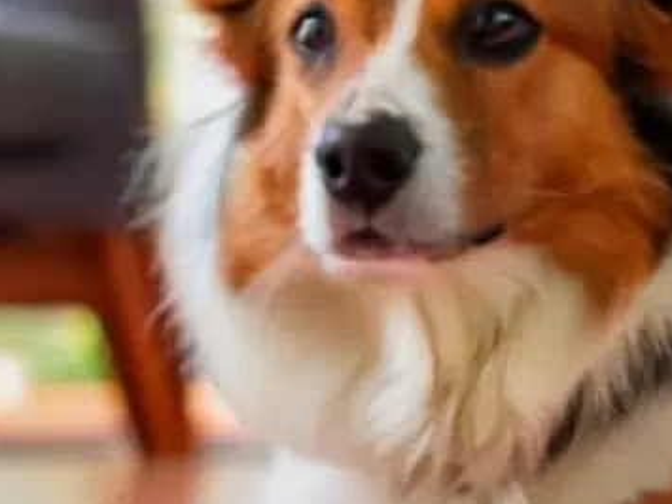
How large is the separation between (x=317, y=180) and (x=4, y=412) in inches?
179

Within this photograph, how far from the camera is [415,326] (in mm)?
1711

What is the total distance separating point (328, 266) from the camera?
5.40 ft

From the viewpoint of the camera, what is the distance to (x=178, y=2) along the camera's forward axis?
1.96 m

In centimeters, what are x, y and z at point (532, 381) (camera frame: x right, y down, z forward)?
(14, 9, 166)

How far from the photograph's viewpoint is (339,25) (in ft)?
5.59

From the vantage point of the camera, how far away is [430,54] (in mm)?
1645

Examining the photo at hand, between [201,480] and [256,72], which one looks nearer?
[256,72]

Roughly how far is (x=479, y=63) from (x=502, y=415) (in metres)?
0.25

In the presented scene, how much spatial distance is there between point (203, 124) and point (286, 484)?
0.31 meters

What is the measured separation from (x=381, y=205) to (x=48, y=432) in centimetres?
379

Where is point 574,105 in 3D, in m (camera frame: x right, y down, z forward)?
(0.17, -0.11, 1.68)

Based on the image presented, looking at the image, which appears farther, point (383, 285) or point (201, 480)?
point (201, 480)

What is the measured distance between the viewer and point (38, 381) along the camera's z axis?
6.43 metres

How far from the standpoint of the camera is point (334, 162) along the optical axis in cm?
157

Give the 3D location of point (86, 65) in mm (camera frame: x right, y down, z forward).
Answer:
(-442, -330, 4153)

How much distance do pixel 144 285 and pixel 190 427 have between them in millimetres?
313

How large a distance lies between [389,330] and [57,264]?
2.75 metres

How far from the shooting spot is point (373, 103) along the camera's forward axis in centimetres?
158

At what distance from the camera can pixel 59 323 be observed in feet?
21.0
